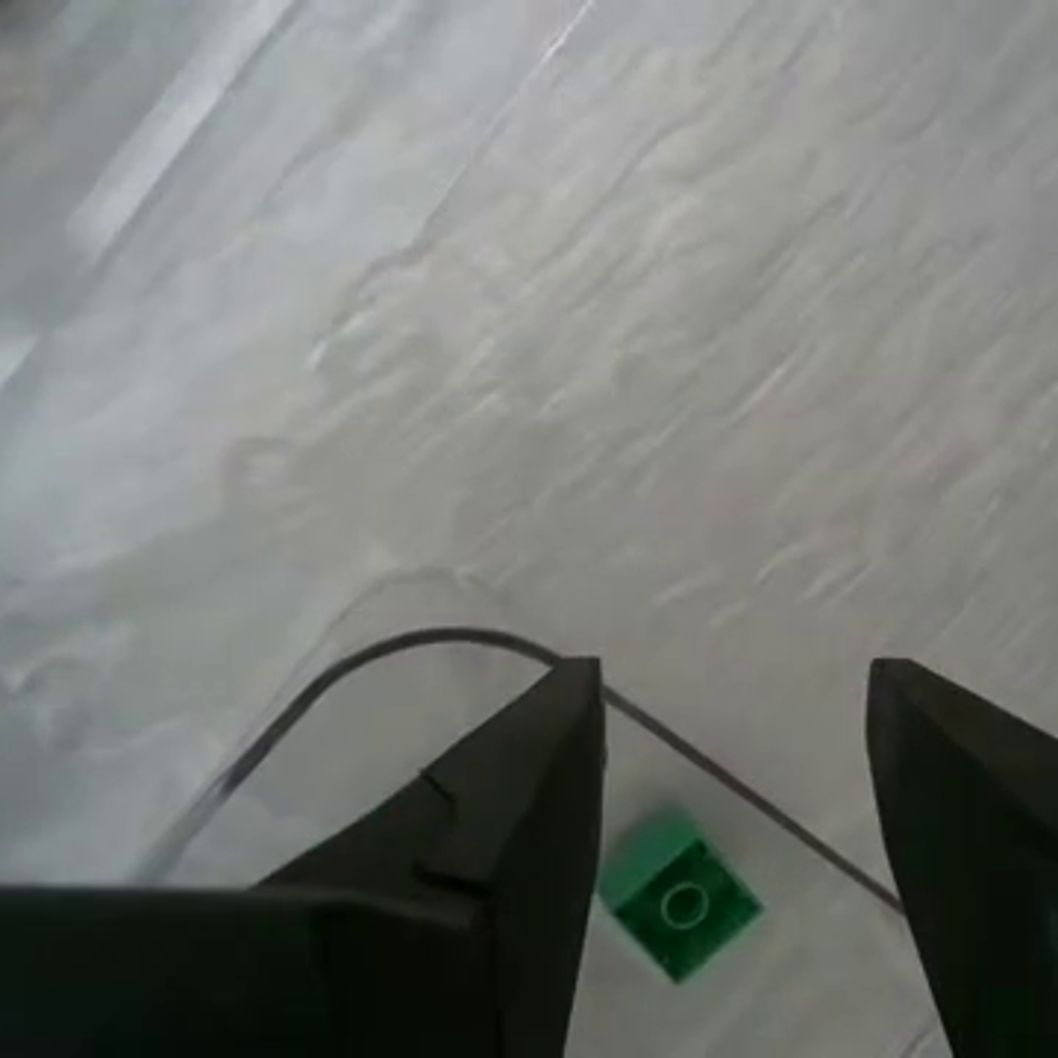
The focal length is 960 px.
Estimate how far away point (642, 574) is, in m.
0.267
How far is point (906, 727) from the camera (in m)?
0.089
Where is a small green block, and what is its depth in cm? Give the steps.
Position in the image: (680, 900)
Opposite edges: (627, 837), (719, 948)
Size in pixels = √((719 - 627)² + (948 - 837)²) = 144 px
Actual size ≈ 4.2 cm
Depth = focal length · actual size / size in pixels = 960 · 4.2 / 144 = 28.0 cm
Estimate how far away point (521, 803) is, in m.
0.070
